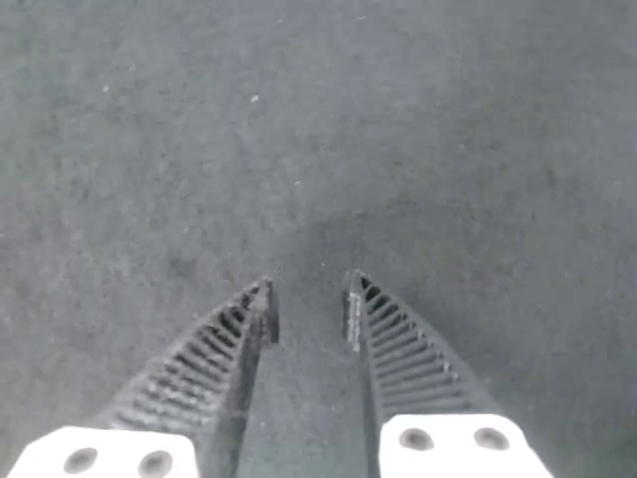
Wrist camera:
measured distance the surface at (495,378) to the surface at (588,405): 3.2 centimeters
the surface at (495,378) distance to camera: 14.7 centimeters
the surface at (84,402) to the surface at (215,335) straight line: 7.5 centimeters
